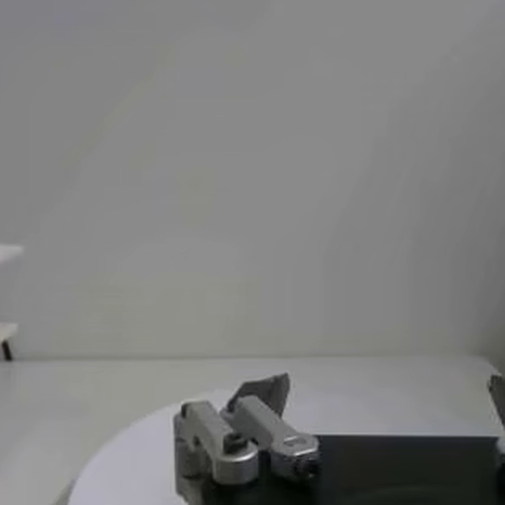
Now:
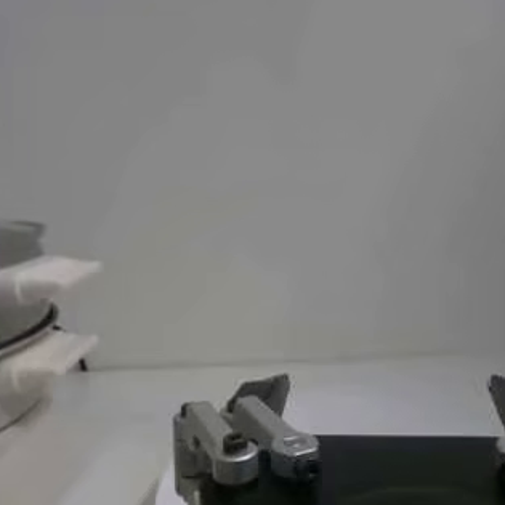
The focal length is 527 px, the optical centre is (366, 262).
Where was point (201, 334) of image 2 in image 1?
[136, 325]
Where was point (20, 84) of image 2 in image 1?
out of view
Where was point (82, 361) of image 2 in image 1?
[5, 349]
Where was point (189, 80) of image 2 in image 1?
[135, 62]
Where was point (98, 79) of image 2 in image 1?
[36, 52]
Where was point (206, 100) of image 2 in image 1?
[152, 83]
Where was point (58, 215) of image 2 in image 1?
out of view
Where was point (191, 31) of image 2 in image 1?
[139, 10]
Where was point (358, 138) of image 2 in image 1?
[309, 134]
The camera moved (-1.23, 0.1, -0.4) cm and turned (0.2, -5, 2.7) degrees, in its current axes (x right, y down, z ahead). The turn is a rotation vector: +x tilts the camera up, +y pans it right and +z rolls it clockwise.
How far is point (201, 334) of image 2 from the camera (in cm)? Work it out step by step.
Match in image 1: (136, 325)
Lens distortion: small
Without the rotation = (136, 325) rotated by (-0.2, 5, -2.7) degrees = (192, 334)
Disparity in x = 192 - 201 = -9 px, too small to triangulate
Depth by eye ≈ 72.0 cm
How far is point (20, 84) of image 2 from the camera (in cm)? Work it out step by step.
Match in image 1: out of view, so can't triangulate
Depth by eye ≈ 64.6 cm
